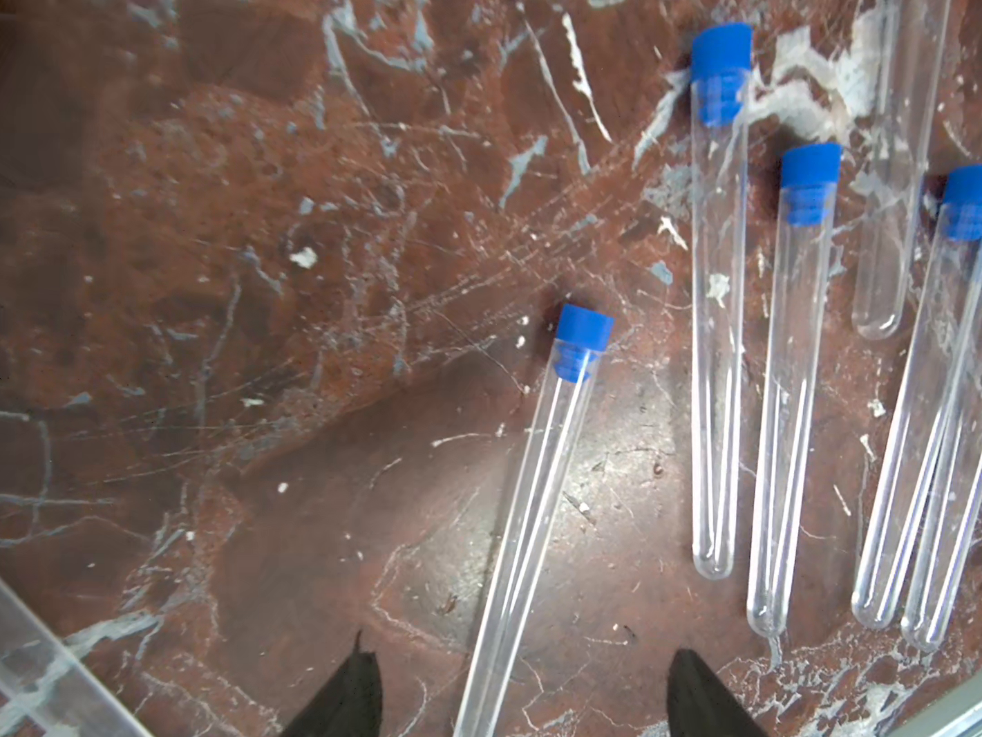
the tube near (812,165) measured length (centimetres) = 16.3
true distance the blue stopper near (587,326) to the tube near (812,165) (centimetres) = 8.0
